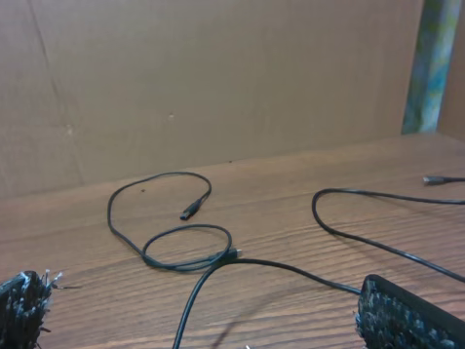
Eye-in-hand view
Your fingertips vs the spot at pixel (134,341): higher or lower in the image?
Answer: higher
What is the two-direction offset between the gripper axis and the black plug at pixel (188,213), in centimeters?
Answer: left by 3 cm / down by 18 cm
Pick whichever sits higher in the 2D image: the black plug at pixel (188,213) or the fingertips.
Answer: the black plug at pixel (188,213)
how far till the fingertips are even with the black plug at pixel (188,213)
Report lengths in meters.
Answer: 0.34 m
